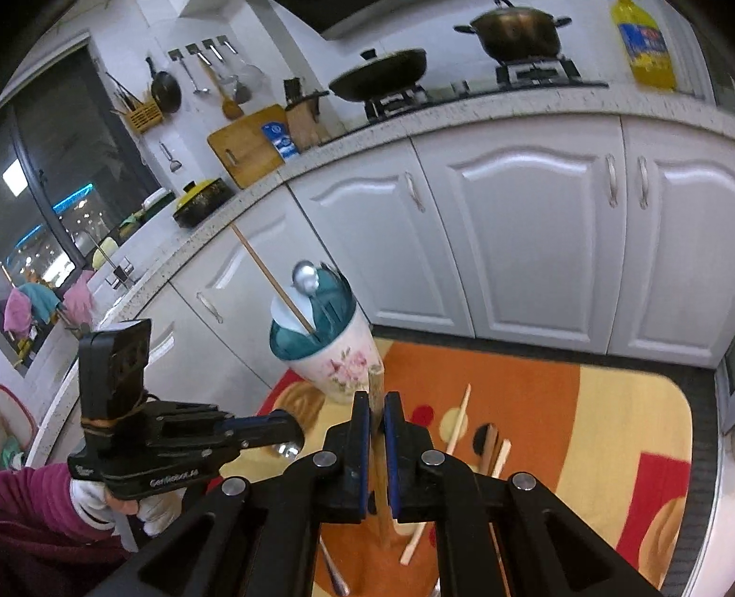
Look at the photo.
what's the real distance the spot at (x=264, y=558) to the spot at (x=169, y=183) -> The direct distance between the spot at (x=264, y=558) and the spot at (x=169, y=183) works out to 141.3 centimetres.
Which is nearer in depth, the spot at (x=485, y=284) or the spot at (x=378, y=392)? -> Depth-wise, of the spot at (x=485, y=284) and the spot at (x=378, y=392), the nearer is the spot at (x=378, y=392).
How far is the spot at (x=201, y=120) from where the picture was taken? -> The spot at (x=201, y=120) lies at roughly 86.3 centimetres from the camera.
i need the depth for the spot at (x=264, y=558) -> The depth of the spot at (x=264, y=558) is 3.9 centimetres.
I'm wondering how far the spot at (x=504, y=270) is from the spot at (x=378, y=392). -> The actual distance between the spot at (x=378, y=392) and the spot at (x=504, y=270) is close to 67.3 centimetres.
I'm trying to figure out if the spot at (x=433, y=386) or the spot at (x=169, y=183) is closer to the camera. Which? -> When the spot at (x=433, y=386) and the spot at (x=169, y=183) are compared by distance to the camera, the closer is the spot at (x=433, y=386).
How far is the spot at (x=504, y=270) from where the picture was taken? -> From the viewpoint of this photo, the spot at (x=504, y=270) is 68.6 centimetres away.
